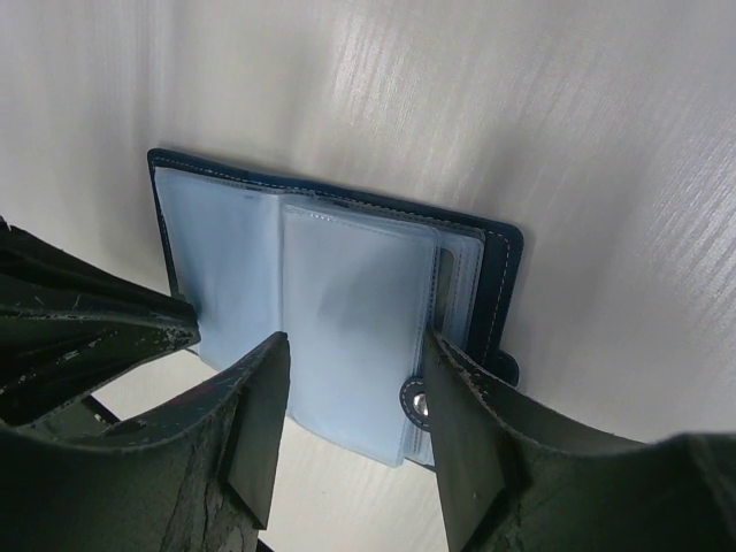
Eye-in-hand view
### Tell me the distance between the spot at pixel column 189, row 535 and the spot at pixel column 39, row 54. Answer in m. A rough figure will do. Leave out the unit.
0.24

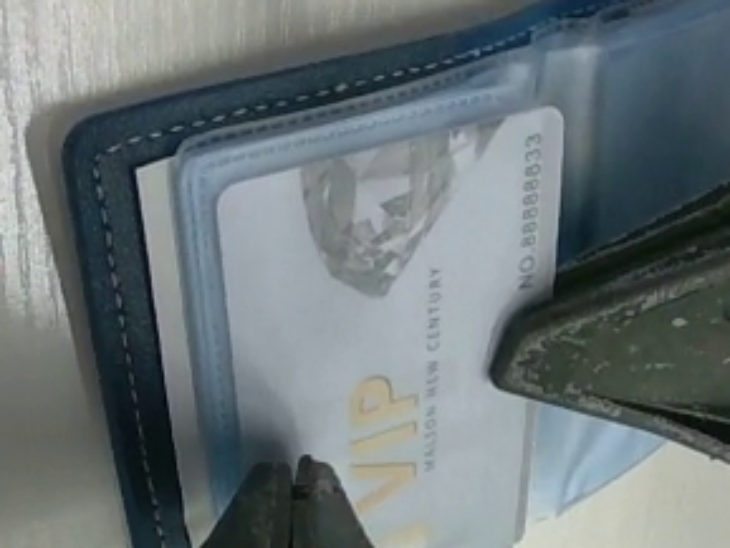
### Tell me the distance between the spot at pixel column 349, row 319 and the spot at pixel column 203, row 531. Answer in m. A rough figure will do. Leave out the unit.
0.04

